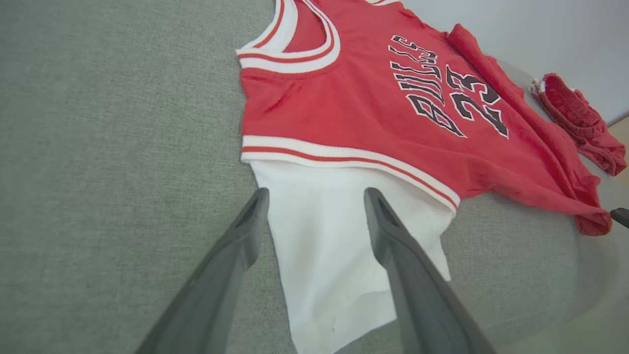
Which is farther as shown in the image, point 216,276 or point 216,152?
point 216,152

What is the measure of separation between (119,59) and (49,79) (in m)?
0.036

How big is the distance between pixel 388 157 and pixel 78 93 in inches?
7.36

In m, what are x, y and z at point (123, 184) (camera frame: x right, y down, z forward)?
(-0.091, 0.007, 0.114)

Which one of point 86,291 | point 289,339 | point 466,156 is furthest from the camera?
point 466,156

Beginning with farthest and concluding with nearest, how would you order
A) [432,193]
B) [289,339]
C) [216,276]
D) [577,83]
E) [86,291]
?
[577,83], [432,193], [289,339], [86,291], [216,276]

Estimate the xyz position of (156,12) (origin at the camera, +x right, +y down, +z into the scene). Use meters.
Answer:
(-0.111, -0.113, 0.167)

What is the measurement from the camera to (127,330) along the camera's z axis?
9.9 cm

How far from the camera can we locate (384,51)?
249 millimetres

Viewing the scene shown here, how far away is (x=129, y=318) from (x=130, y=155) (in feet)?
0.247

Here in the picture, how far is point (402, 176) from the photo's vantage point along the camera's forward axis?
0.528 feet

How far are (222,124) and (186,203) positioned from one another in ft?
0.166

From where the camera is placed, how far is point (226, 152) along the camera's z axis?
0.138 meters

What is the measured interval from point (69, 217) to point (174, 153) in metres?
0.052

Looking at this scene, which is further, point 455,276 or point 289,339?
point 455,276

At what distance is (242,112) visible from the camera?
0.151m

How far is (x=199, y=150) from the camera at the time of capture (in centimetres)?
13.3

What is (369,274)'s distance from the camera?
5.34 inches

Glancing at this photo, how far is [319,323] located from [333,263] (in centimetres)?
3.0

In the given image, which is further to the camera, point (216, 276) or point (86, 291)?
point (86, 291)

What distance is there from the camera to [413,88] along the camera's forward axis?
227 millimetres

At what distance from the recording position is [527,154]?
26.0 centimetres

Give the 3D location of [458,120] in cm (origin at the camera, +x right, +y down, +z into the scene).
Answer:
(14.3, -4.8, 23.3)
